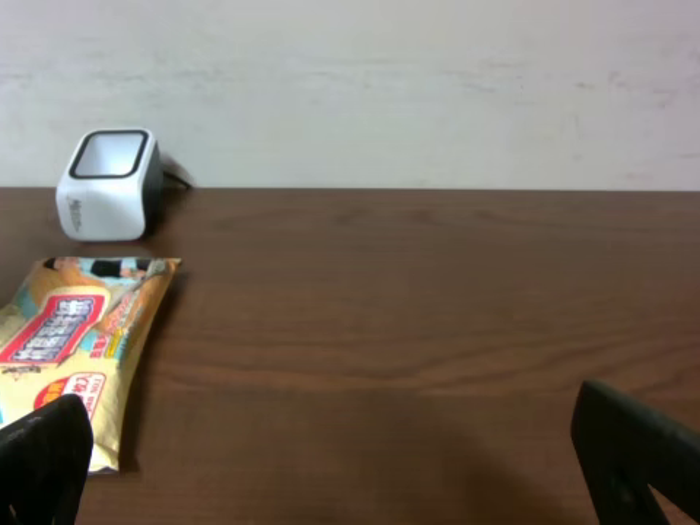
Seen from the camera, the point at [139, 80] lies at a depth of 534 millimetres.
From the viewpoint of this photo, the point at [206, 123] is 561 millimetres away.
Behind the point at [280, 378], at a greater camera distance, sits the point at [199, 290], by 88 millimetres.
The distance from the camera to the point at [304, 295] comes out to 407 millimetres.
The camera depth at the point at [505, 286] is 422 millimetres.
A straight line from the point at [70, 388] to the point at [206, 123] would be 385 millimetres long.
